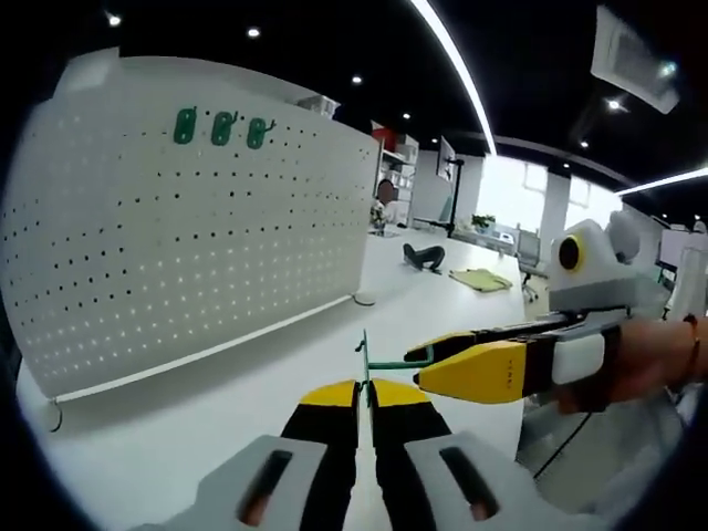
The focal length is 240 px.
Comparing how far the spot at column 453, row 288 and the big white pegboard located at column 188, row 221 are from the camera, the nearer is the big white pegboard located at column 188, row 221.
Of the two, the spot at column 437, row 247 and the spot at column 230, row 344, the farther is the spot at column 437, row 247.
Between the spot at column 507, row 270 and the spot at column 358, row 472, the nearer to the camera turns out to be the spot at column 358, row 472.
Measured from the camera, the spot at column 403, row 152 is 445.8 cm away.
